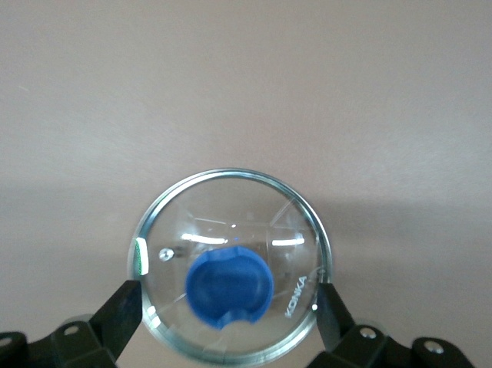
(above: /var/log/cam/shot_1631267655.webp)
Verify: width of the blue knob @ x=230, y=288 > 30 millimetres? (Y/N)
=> Y
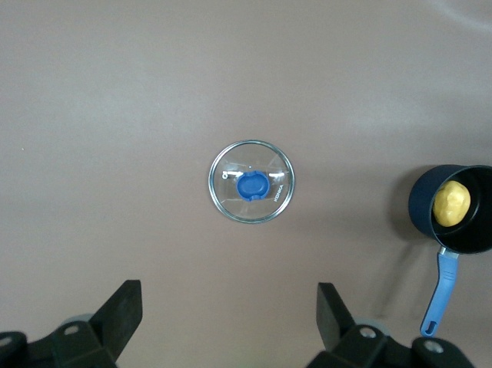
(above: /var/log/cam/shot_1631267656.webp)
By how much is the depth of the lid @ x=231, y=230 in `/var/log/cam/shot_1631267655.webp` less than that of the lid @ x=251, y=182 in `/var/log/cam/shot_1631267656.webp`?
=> 303 millimetres
